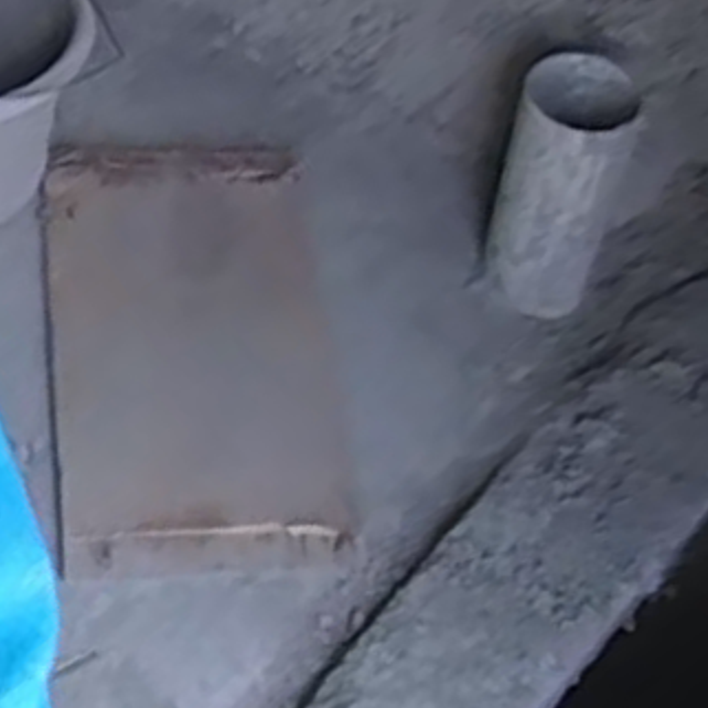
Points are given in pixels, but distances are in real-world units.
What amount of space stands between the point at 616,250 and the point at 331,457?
0.987 ft

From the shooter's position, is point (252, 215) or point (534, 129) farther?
point (252, 215)

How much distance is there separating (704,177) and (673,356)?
5.68 inches

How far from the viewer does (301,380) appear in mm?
1093

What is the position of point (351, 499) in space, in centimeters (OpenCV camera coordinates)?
(-0.2, 10.6, 101.0)

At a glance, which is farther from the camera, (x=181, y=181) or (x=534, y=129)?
(x=181, y=181)

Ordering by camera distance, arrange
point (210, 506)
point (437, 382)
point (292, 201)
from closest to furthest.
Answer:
1. point (210, 506)
2. point (437, 382)
3. point (292, 201)

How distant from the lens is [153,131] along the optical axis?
1.182 m

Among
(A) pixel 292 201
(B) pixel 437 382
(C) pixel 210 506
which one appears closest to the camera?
(C) pixel 210 506

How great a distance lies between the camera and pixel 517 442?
1026 millimetres

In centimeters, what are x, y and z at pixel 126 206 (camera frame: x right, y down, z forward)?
(-18.7, -12.1, 115.3)

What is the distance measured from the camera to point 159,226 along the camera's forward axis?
1.152 metres

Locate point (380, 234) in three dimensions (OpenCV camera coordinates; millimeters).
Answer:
(22, -99, 1186)

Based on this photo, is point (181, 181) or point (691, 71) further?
point (181, 181)

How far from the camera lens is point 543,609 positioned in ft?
3.030

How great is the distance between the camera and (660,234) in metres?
1.150

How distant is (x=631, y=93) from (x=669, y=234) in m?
0.158

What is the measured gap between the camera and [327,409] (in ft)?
3.528

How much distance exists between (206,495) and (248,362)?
141 millimetres

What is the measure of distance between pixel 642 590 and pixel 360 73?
51.3 cm

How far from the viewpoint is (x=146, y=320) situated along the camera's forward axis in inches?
43.23

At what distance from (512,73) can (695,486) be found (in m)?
0.360

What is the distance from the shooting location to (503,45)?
3.651ft
